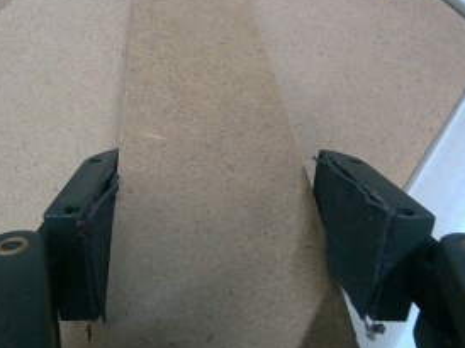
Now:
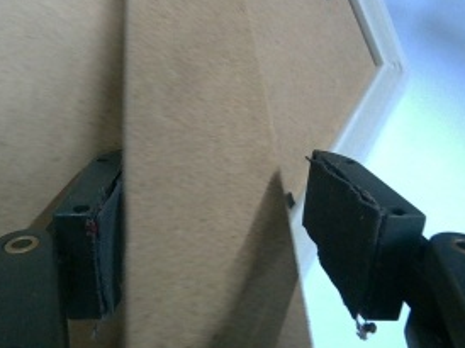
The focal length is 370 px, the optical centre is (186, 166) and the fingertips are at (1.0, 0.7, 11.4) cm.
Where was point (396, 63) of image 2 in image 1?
out of view
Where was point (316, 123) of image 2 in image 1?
[400, 124]
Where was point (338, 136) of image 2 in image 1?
[440, 134]
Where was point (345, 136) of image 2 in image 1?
[449, 132]
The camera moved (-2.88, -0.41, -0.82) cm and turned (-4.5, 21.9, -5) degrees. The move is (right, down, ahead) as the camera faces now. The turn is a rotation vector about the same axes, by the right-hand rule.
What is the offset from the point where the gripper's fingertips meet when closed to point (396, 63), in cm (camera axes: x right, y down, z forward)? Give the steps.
Match in image 1: out of view, so can't triangulate
Depth by eye ≈ 21.0 cm
Right of the camera = (x − centre x) × depth ÷ focal length = (396 − 186) × 21.0 ÷ 370 = 11.9 cm
Down from the camera = (y − centre y) × depth ÷ focal length = (63 − 166) × 21.0 ÷ 370 = -5.8 cm
From the fingertips = (right, down, depth) − fingertips = (11.9, -5.8, 21.0) − (1.0, 0.7, 11.4) = (10.9, -6.5, 9.6) cm
Is that point where the fingertips would close? no
